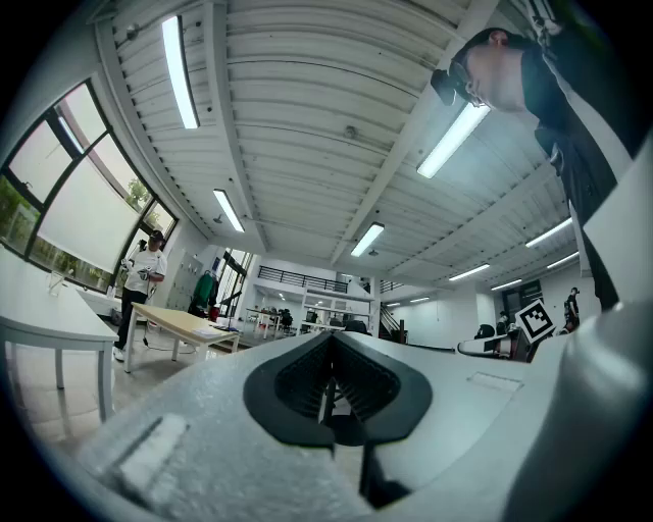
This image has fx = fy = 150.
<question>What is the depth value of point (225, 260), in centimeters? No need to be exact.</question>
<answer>512 cm</answer>
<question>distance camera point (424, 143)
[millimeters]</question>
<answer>1288 mm</answer>
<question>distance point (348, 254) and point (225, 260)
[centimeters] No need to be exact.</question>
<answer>447 cm</answer>
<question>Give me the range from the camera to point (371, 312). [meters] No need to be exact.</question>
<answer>4.06 m</answer>
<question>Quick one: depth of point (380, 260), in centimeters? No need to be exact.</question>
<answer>416 cm</answer>
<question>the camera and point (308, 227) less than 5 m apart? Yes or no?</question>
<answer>Yes</answer>
